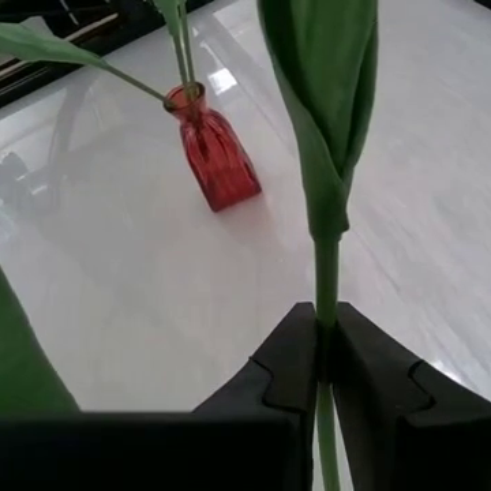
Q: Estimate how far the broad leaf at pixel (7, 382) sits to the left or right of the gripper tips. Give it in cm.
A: 5.6cm to the left
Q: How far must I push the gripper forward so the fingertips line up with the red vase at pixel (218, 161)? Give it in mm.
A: 298mm
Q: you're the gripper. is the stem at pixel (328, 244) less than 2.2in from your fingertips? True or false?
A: true
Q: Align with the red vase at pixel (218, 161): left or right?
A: left
